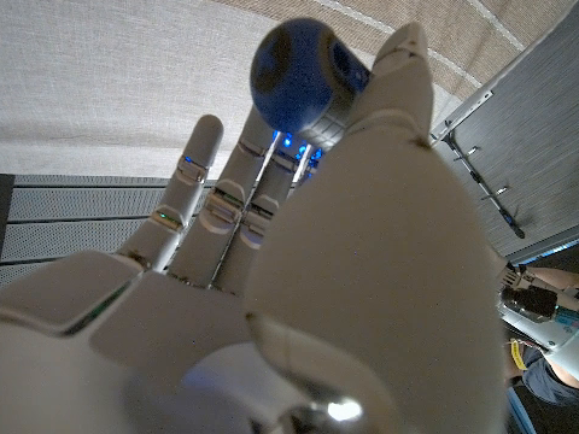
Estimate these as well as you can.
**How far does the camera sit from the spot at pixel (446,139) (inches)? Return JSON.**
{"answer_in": 92.0}

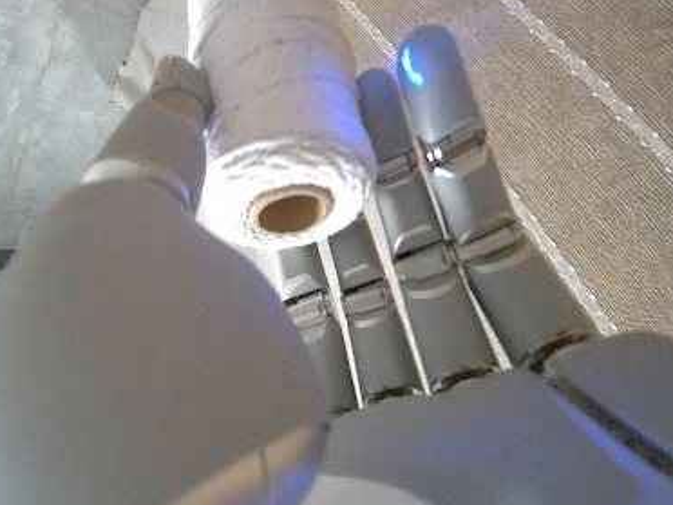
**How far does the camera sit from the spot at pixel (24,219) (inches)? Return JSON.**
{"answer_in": 43.0}

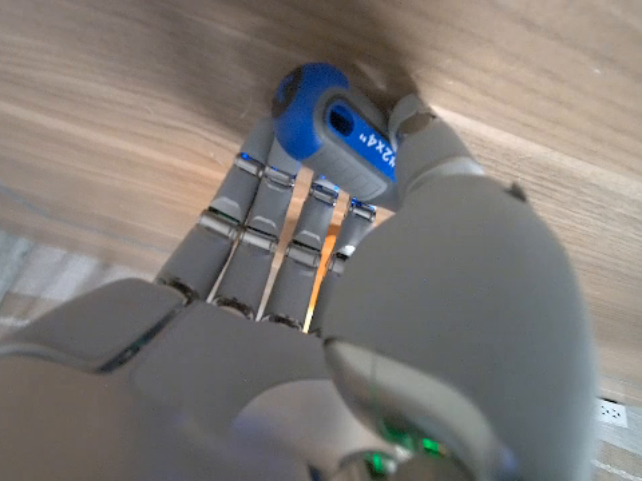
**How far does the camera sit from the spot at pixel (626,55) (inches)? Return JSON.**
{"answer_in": 3.3}

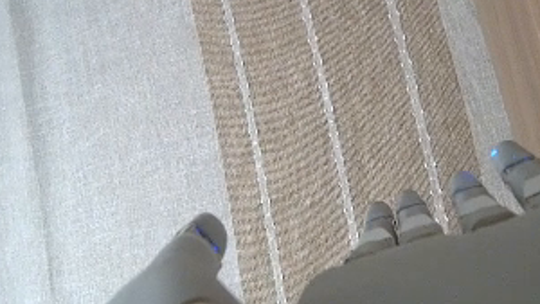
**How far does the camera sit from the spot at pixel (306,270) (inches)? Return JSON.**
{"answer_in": 20.0}

